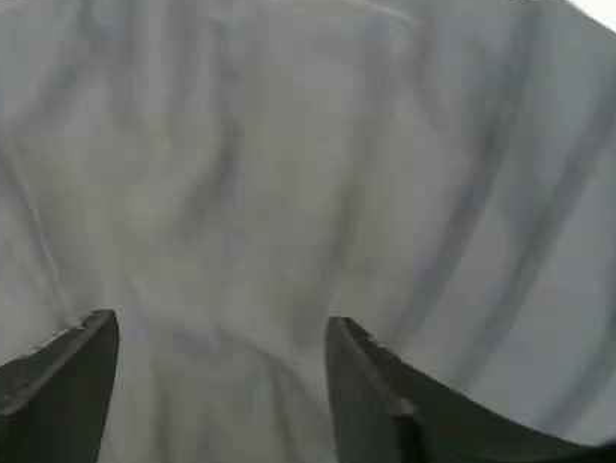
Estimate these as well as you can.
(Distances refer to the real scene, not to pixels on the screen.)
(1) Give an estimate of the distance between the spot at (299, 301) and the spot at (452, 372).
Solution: Just about 10.4 cm.
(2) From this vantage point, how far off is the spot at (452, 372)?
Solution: About 36.9 cm from the camera.
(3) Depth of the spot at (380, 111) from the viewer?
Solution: Estimated at 38.3 cm.
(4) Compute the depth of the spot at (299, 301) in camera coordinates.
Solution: Around 37.2 cm.
